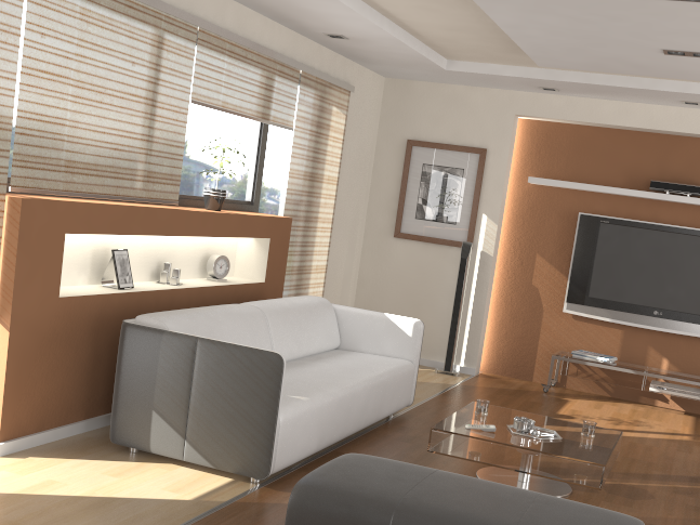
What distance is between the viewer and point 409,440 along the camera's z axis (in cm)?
581

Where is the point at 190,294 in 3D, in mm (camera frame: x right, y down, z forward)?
(-972, 202, 5929)

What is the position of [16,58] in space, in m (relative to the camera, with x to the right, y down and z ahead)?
(-1.48, -0.90, 4.40)

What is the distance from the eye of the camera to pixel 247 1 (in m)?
6.07

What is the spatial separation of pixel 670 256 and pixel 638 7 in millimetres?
3785

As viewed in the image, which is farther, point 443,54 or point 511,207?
point 511,207

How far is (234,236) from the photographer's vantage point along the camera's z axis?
20.8ft

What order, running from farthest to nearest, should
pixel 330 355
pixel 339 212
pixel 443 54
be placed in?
1. pixel 339 212
2. pixel 443 54
3. pixel 330 355

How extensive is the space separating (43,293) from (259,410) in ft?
3.88

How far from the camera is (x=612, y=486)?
5334 millimetres

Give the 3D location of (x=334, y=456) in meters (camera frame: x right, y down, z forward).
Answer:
(-0.08, 1.06, 5.23)

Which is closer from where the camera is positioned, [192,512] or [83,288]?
[192,512]

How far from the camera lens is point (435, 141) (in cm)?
859

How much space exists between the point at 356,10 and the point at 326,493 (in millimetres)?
3314

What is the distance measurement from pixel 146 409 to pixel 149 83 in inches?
71.7

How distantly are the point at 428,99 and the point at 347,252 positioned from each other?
60.8 inches

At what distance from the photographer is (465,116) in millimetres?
8484

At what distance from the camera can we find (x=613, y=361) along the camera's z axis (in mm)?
8079

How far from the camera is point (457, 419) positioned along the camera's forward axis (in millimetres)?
5174

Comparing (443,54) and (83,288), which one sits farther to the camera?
(443,54)

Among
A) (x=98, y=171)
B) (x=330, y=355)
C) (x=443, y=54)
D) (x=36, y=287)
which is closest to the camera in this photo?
(x=36, y=287)

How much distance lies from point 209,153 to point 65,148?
6.09 ft

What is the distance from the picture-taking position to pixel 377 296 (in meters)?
8.80
